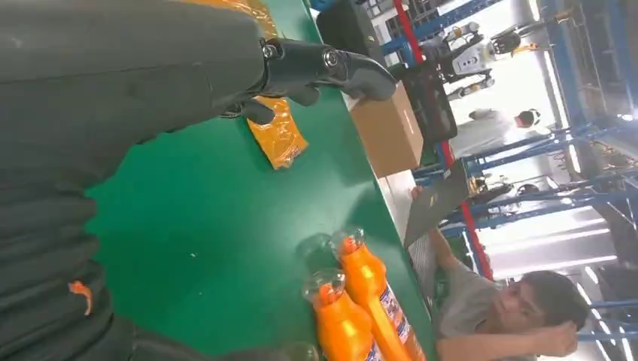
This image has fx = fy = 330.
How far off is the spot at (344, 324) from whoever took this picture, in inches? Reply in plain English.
Measured from the camera, the spot at (344, 324) is 17.4 in away.

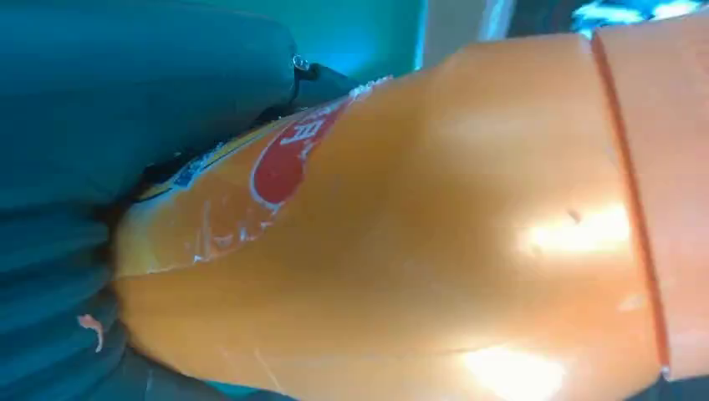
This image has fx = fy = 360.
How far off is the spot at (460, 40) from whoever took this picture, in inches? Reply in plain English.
Measured from the camera, the spot at (460, 40) is 31.6 in away.

